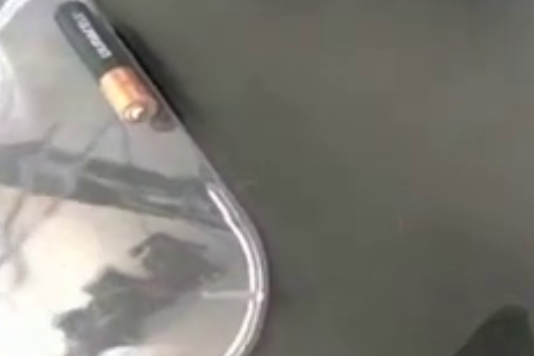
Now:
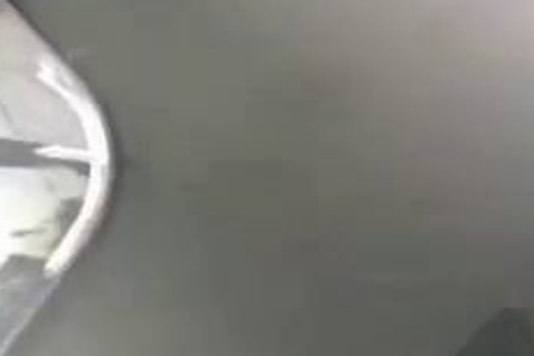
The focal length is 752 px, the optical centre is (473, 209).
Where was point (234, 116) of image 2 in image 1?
[392, 271]
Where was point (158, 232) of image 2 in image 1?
out of view
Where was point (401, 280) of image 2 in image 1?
out of view
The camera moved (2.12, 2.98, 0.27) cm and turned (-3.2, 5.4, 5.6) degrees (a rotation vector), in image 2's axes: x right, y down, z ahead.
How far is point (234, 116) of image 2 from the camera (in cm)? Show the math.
Same point in image 1: (392, 271)
Lens distortion: small
Without the rotation = (392, 271) rotated by (3.2, -5.4, -5.6) degrees = (324, 241)
Parallax in y = 241 - 116 = 125 px
Pixels from centre = 241 - 209 = 32 px
Depth = (focal length × move down - pixels from centre × move ahead) / parallax = (752 × 2.98 - 32 × 0.27) / 125 = (2240.96 - 8.64) / 125 = 2232.32 / 125 = 17.9 cm
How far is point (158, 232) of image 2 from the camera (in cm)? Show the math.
Same point in image 1: out of view, so can't triangulate
Estimated depth ≈ 18.5 cm
